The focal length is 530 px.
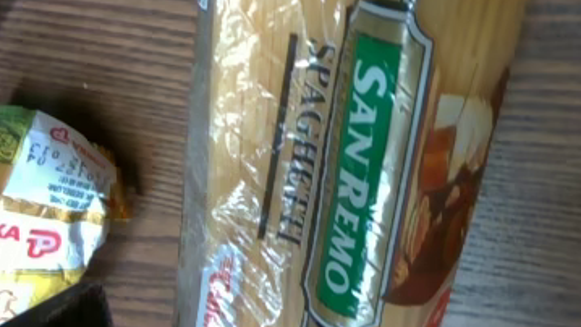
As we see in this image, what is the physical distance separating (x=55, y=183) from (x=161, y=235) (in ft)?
0.165

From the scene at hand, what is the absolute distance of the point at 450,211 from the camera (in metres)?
0.121

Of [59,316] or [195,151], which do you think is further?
[195,151]

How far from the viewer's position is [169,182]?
0.191 metres

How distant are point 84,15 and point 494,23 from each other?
0.131 m

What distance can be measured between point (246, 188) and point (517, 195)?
80 millimetres

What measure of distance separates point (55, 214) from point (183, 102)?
0.049m

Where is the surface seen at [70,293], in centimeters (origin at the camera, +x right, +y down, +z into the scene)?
(-3.5, 2.1, 9.2)

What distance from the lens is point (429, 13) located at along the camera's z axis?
0.095 meters

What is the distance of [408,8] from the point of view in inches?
3.73

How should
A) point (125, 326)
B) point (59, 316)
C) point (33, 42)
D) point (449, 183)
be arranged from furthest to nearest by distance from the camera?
1. point (125, 326)
2. point (33, 42)
3. point (449, 183)
4. point (59, 316)

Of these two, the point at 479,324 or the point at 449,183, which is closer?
the point at 449,183

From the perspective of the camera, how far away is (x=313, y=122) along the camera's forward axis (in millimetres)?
121

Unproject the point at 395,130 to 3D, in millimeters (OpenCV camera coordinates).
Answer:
(22, -7, 105)

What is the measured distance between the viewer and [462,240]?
0.134 metres

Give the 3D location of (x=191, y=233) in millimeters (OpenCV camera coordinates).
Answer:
(-26, 19, 149)

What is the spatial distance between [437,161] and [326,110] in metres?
0.027

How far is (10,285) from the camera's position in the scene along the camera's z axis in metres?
0.166

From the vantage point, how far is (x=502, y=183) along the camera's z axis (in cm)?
15.1

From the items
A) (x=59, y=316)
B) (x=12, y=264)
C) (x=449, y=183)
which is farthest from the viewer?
(x=12, y=264)

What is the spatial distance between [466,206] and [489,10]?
0.162ft

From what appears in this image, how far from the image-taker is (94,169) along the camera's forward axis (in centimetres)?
17.1
